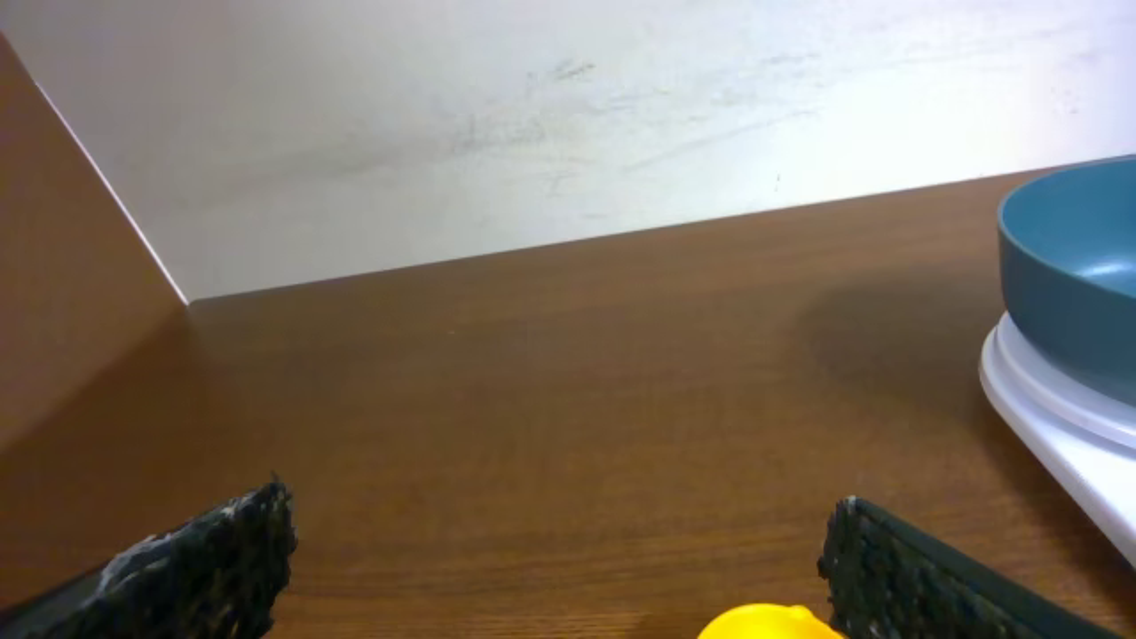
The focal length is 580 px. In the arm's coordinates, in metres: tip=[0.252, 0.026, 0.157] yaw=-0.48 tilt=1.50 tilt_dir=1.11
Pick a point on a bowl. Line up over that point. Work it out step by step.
Bowl: pixel (1067, 215)
Where the gripper would land: below the picture
Offset right in the picture ≈ 0.261 m
Offset up in the picture ≈ 0.235 m
Picture right, in the arm's axes = (cos(yaw), sin(yaw)) = (cos(-0.48), sin(-0.48)) = (0.887, -0.462)
Picture up, in the arm's axes = (-sin(yaw), cos(yaw)) = (0.462, 0.887)
Move = offset right × picture right + offset up × picture up = 0.261 × (0.887, -0.462) + 0.235 × (0.462, 0.887) = (0.340, 0.088) m
Goal = tip + move = (0.252, 0.026) + (0.340, 0.088) = (0.592, 0.114) m
Distance to move = √(0.340² + 0.088²) = 0.351 m
Lined up before the move (within 0.02 m)? 0.351 ≥ 0.02, so no
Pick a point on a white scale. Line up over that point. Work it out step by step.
White scale: pixel (1071, 423)
Where the gripper would land: below the picture
Offset right in the picture ≈ 0.207 m
Offset up in the picture ≈ 0.139 m
Picture right, in the arm's axes = (cos(yaw), sin(yaw)) = (cos(-0.48), sin(-0.48)) = (0.887, -0.462)
Picture up, in the arm's axes = (-sin(yaw), cos(yaw)) = (0.462, 0.887)
Move = offset right × picture right + offset up × picture up = 0.207 × (0.887, -0.462) + 0.139 × (0.462, 0.887) = (0.248, 0.028) m
Goal = tip + move = (0.252, 0.026) + (0.248, 0.028) = (0.500, 0.054) m
Distance to move = √(0.248² + 0.028²) = 0.250 m
Lined up before the move (within 0.02 m)? 0.250 ≥ 0.02, so no
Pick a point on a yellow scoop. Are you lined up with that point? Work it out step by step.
Yellow scoop: pixel (748, 615)
Where the gripper would land: below the picture
Offset right in the picture ≈ 0.039 m
Offset up in the picture ≈ 0.061 m
Picture right, in the arm's axes = (cos(yaw), sin(yaw)) = (cos(-0.48), sin(-0.48)) = (0.887, -0.462)
Picture up, in the arm's axes = (-sin(yaw), cos(yaw)) = (0.462, 0.887)
Move = offset right × picture right + offset up × picture up = 0.039 × (0.887, -0.462) + 0.061 × (0.462, 0.887) = (0.063, 0.036) m
Goal = tip + move = (0.252, 0.026) + (0.063, 0.036) = (0.315, 0.062) m
Distance to move = √(0.063² + 0.036²) = 0.073 m
Lined up (within 0.02 m)? 0.073 ≥ 0.02, so no
